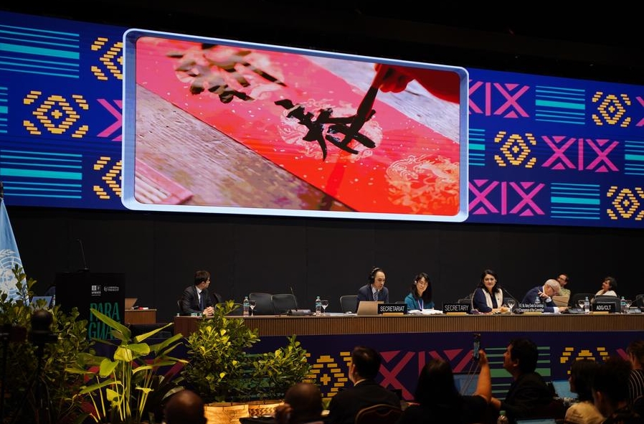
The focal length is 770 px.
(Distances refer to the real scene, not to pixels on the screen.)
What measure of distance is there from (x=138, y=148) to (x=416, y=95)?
3.51 meters

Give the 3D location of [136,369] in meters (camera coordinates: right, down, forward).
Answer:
(-0.86, 0.73, 3.59)

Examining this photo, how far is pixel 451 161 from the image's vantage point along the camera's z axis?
384 inches

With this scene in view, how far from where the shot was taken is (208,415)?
418 cm

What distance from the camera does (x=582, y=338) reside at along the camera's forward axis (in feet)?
21.7

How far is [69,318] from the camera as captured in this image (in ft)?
13.2

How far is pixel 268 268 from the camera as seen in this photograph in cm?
927

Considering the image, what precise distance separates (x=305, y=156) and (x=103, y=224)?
2.42 metres

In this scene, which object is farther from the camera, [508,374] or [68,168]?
[68,168]

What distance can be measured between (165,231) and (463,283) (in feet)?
13.1

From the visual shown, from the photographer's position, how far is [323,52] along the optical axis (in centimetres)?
916

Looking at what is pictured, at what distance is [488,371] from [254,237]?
5.90 m

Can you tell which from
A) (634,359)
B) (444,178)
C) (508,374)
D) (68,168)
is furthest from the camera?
(444,178)

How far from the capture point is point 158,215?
28.6ft

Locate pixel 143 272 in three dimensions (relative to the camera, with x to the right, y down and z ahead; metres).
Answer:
(-2.01, 0.69, 8.69)

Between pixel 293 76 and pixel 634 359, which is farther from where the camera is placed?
pixel 293 76

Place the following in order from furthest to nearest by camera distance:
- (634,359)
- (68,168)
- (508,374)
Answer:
(68,168), (508,374), (634,359)

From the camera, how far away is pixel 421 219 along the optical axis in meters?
9.63

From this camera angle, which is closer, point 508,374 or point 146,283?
point 508,374

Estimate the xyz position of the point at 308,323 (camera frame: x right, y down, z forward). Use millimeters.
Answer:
(-116, 926, 6383)

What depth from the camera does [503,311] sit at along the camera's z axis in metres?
7.35

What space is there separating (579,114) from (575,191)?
1071 mm

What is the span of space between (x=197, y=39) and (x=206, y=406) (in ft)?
17.6
